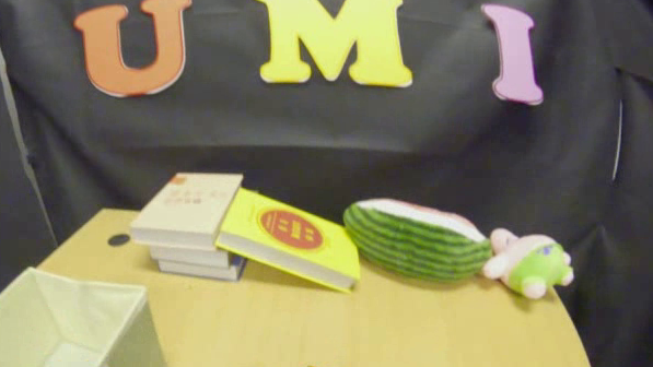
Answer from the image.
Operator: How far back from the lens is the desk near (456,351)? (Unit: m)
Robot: 0.481 metres
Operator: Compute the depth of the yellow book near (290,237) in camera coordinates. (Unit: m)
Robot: 0.646 metres
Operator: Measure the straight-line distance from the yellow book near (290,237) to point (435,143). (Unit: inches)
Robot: 18.7 inches
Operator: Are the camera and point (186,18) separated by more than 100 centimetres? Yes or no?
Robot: no
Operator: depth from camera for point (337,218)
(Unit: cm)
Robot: 95.4 centimetres
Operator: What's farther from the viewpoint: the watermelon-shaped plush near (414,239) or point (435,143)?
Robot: point (435,143)
